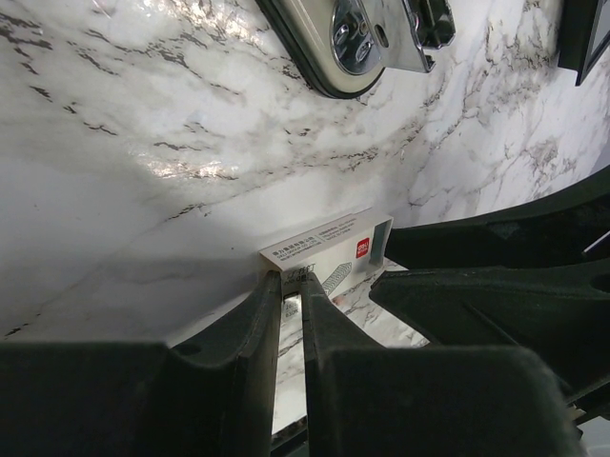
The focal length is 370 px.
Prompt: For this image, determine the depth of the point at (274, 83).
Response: About 4.6 in.

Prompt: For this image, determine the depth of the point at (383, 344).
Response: About 11.2 in.

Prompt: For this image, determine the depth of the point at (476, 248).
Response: About 7.0 in.

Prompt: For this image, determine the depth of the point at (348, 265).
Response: About 6.5 in.

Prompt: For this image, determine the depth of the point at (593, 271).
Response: About 5.0 in.

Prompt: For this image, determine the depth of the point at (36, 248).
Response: About 3.5 in.

